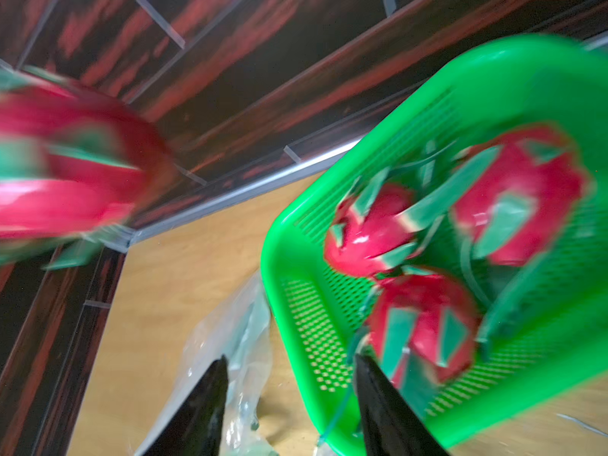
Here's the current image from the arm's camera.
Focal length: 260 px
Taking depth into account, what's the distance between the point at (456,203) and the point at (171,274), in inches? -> 23.6in
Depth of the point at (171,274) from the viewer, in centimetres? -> 60.4cm
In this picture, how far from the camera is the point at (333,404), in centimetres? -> 24.4cm
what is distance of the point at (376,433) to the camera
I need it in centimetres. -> 7.3cm
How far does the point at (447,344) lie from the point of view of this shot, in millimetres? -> 218mm
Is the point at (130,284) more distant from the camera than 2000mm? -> no
